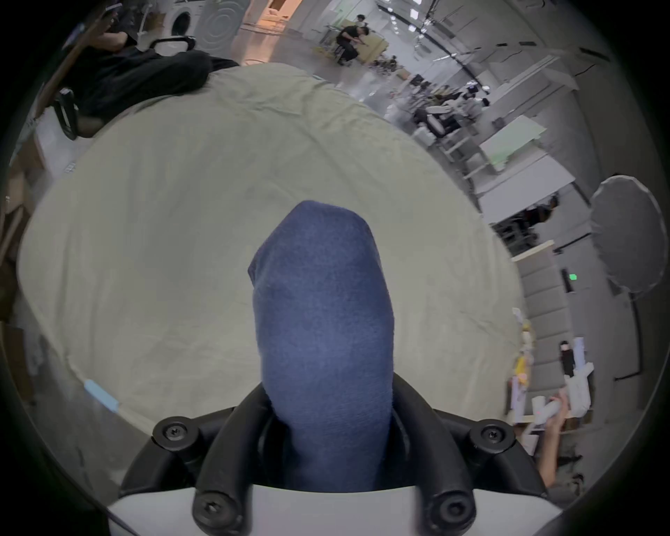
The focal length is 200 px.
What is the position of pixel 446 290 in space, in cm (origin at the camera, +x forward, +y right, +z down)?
(43.6, 27.3, 5.2)

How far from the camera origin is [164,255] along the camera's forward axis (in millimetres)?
179

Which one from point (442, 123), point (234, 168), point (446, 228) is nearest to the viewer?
point (234, 168)

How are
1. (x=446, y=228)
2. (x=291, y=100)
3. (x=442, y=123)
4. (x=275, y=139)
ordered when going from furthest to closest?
(x=442, y=123), (x=446, y=228), (x=291, y=100), (x=275, y=139)

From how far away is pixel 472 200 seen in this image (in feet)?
9.581

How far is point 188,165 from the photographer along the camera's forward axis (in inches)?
8.84

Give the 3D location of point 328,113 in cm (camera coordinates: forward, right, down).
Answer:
(47.4, -2.1, -46.3)

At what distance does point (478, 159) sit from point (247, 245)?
5.285 metres

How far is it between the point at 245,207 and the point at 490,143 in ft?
16.033

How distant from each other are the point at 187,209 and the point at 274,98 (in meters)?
0.418

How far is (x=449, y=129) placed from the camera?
2872 mm

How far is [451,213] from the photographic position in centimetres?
63.5

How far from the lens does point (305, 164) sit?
1.119 ft

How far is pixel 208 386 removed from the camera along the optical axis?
15.9cm

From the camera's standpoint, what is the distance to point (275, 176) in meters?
0.298

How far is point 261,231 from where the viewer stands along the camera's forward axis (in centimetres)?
25.5

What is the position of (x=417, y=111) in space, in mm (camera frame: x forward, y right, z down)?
(2793, 1579, -3010)

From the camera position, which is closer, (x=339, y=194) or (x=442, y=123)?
(x=339, y=194)

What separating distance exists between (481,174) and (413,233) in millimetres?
4299

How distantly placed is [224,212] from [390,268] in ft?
0.937

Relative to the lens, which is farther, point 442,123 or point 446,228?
point 442,123

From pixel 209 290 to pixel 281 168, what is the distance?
0.774 ft

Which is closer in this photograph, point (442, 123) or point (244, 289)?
point (244, 289)
